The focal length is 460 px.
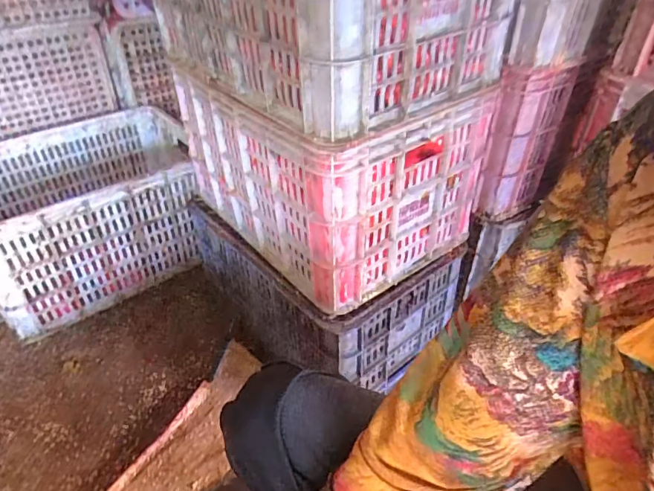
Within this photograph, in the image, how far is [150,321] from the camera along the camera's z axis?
3.034 ft

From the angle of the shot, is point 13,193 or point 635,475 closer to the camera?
point 635,475

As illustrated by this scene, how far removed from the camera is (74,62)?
34.50 inches

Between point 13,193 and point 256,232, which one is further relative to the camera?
point 13,193

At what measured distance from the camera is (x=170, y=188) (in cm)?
83.3

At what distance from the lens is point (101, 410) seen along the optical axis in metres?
0.817

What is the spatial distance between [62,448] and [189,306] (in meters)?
0.327

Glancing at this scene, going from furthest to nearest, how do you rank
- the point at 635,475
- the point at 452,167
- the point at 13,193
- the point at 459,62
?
the point at 13,193 > the point at 452,167 > the point at 459,62 > the point at 635,475

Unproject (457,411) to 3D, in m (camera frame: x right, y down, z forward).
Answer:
(0.081, 0.103, 0.285)

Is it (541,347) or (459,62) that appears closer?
(541,347)

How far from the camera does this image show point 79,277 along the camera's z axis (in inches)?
33.25

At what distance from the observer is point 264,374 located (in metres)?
0.452

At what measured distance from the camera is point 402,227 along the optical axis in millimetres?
675

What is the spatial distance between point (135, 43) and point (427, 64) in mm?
567

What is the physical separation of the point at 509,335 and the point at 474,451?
8.5cm

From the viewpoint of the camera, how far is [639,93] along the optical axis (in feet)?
2.176

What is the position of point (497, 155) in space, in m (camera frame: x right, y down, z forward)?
(0.286, -0.150, 0.769)

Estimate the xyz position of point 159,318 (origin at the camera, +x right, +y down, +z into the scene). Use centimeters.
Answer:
(-34.1, 14.9, 93.2)

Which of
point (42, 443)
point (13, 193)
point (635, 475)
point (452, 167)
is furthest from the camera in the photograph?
point (13, 193)

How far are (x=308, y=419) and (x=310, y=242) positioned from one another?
0.909ft

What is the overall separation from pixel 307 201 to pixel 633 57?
1.735ft

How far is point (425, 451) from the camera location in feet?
1.020

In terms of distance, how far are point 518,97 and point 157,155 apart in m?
0.701
